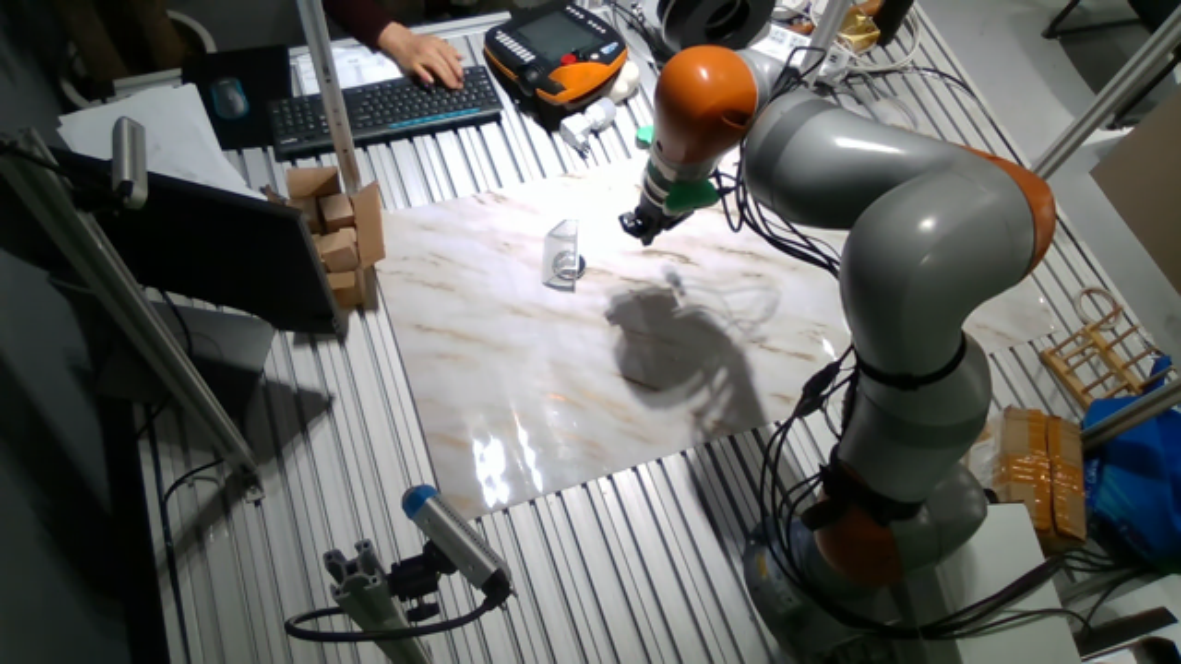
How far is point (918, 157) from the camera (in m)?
0.838
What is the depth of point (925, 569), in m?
0.957
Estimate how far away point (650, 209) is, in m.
1.273
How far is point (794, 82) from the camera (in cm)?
102.1
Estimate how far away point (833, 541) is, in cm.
96.1
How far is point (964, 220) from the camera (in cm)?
73.8
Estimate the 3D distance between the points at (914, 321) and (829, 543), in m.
0.325
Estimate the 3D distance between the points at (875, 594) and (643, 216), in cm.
63.7
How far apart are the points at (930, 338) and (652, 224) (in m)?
0.610
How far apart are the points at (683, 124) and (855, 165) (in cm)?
24.9
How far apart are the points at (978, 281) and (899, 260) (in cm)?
7.7
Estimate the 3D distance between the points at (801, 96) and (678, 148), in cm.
20.3
